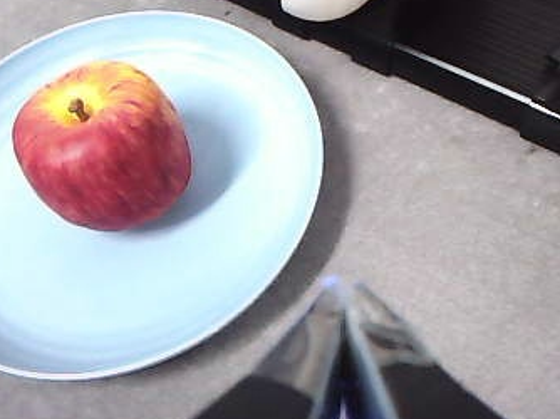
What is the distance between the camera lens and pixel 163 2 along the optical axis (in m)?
0.448

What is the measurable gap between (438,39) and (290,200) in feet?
0.415

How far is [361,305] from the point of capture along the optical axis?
0.123 meters

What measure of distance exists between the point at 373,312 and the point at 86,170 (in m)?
0.219

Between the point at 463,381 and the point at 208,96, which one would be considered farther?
the point at 208,96

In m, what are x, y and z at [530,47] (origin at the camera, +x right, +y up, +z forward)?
(0.132, 0.085, 0.384)

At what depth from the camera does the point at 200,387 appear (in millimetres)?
329

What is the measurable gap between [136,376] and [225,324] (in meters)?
0.051

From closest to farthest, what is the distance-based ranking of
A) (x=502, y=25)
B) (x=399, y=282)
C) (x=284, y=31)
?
(x=399, y=282) < (x=502, y=25) < (x=284, y=31)

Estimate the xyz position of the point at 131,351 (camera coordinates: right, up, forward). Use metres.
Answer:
(-0.062, -0.060, 0.332)

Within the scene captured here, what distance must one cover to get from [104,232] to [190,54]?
0.107 m

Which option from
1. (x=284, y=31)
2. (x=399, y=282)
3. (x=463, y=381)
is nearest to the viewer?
(x=463, y=381)

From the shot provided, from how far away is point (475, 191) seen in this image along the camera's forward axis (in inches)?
13.90

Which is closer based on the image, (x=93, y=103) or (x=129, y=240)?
(x=93, y=103)

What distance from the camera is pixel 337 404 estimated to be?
11.8 centimetres

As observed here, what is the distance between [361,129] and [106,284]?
0.143m

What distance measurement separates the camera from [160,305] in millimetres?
344

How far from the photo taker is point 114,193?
1.060 ft

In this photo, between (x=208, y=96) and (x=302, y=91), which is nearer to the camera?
(x=302, y=91)

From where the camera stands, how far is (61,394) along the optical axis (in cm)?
33.8

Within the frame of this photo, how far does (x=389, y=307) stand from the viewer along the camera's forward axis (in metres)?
0.332

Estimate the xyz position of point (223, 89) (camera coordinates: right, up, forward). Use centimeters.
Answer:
(-2.9, 6.3, 39.7)

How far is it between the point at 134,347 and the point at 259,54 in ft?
0.514
